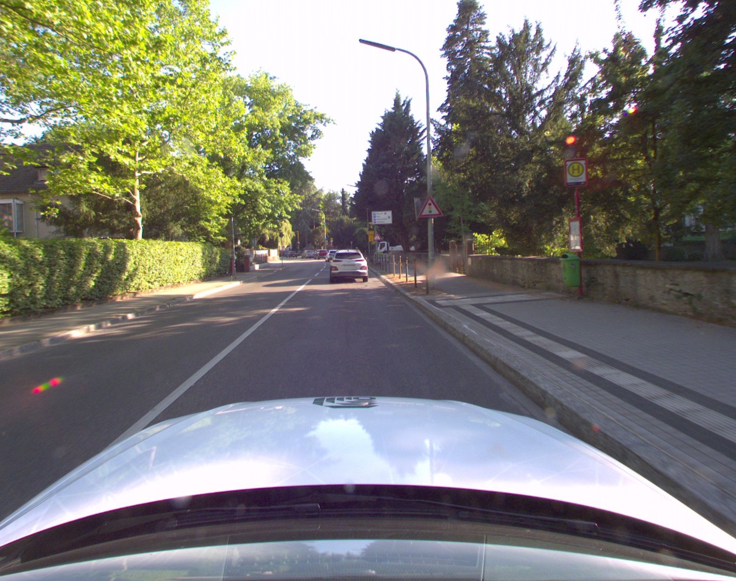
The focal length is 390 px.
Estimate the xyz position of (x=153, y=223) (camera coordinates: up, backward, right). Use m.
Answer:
(3.69, -20.62, -12.15)

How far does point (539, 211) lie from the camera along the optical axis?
1229cm

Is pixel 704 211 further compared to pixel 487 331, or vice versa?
pixel 704 211

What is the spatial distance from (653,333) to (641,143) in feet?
25.4

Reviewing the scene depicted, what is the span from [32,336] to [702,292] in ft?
37.7

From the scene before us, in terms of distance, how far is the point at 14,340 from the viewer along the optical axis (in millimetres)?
6762

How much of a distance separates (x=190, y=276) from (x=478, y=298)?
14.2 m

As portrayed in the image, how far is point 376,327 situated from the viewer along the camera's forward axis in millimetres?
7572

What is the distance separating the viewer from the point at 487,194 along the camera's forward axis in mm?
15466

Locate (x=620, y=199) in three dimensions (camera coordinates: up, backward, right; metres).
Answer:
(2.72, -11.87, 7.47)

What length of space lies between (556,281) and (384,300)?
456 cm

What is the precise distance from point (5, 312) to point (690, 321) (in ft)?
44.5

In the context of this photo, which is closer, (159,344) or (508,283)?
(159,344)

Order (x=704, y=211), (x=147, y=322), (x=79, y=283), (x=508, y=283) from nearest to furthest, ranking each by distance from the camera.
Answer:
(x=704, y=211) → (x=147, y=322) → (x=79, y=283) → (x=508, y=283)

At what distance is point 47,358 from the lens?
230 inches

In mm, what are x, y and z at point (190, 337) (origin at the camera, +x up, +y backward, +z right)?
(-838, -6878, -3237)

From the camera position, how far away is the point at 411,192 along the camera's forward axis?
1405 inches

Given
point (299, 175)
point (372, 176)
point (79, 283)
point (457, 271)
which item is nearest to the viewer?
point (79, 283)

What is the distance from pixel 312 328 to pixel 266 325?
3.43 ft

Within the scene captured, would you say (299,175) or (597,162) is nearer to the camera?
(597,162)

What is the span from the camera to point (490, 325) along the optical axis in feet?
22.4

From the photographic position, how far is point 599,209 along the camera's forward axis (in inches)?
432

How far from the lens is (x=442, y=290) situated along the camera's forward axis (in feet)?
42.4
